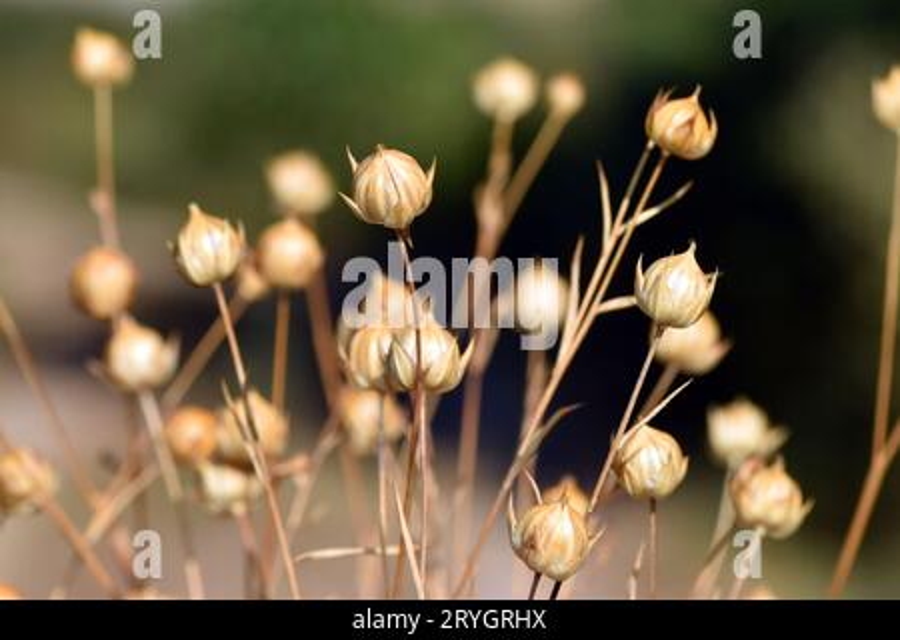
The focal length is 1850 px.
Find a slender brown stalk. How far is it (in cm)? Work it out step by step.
Pixel: (257, 443)
Endpoints: (217, 283), (297, 599)
Apparent size = sqrt((297 - 217)^2 + (599 - 283)^2) = 326 px
Real size: about 2.9 cm
Depth = focal length * real size / apparent size = 1850 * 2.9 / 326 = 16.5 cm
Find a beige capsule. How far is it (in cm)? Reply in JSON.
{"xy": [389, 189], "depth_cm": 15.8}
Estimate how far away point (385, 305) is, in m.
0.18
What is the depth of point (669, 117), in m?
0.17
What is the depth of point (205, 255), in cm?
17.0
